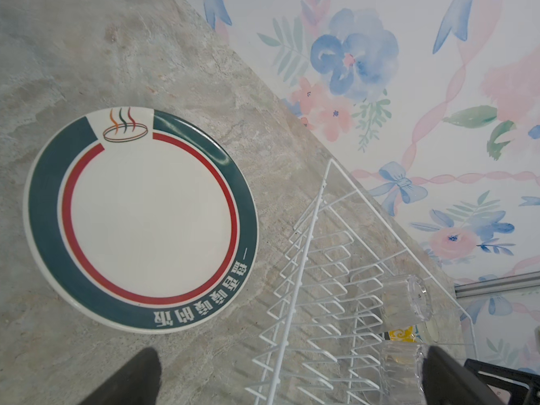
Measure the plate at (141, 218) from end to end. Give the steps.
True span ≈ 19.7 cm
Edge pixels: (72, 304), (208, 136)
Span in pixels = √((208 − 72)² + (304 − 136)²) = 216 px
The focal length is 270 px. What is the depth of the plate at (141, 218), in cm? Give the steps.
Distance from the camera = focal length × true span / span in pixels = 270 × 19.7 / 216 = 24.6 cm
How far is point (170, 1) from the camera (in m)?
0.415
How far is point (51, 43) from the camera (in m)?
0.278
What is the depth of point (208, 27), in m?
0.459
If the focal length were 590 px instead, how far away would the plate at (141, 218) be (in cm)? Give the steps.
Distance from the camera = focal length × true span / span in pixels = 590 × 19.7 / 216 = 53.8 cm
